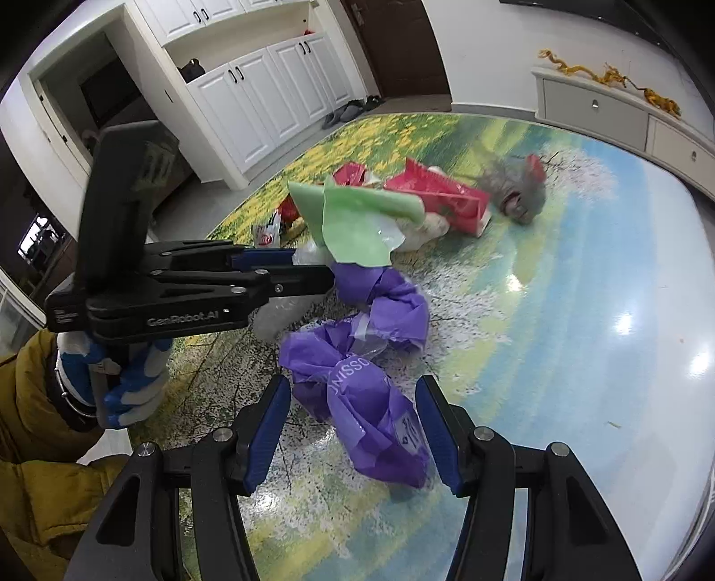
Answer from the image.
Input: How far off is the crumpled purple bag @ (371, 402) from whoever took this picture?
Options: 67 millimetres | 42 millimetres | 27 millimetres | 105 millimetres
Output: 105 millimetres
Input: How far off is point (574, 236) from whoever took this picture?
Options: 74 millimetres | 150 millimetres | 300 millimetres | 37 millimetres
Output: 150 millimetres
Input: How far off is point (372, 513) from whoever took this picture?
Options: 24 millimetres | 108 millimetres | 40 millimetres | 65 millimetres
Output: 108 millimetres
Input: How far off is point (278, 99) from whoever took this picture?
Options: 3170 millimetres | 12421 millimetres | 6275 millimetres | 1601 millimetres
Output: 1601 millimetres
Input: How far off is point (193, 116) from whoever took this picture?
Options: 1223 millimetres | 1962 millimetres
Output: 1223 millimetres
Input: How far off is point (438, 150) from whoever took this picture?
Options: 151 millimetres | 271 millimetres
Output: 271 millimetres
Input: Estimate how far the crumpled purple bag @ (371, 402) lies from point (574, 236) in the physical scene.
Options: 187 millimetres | 378 millimetres | 765 millimetres | 92 millimetres
Output: 187 millimetres
Input: Depth estimate for point (252, 407), please.
Options: 143 millimetres | 90 millimetres | 57 millimetres
Output: 90 millimetres
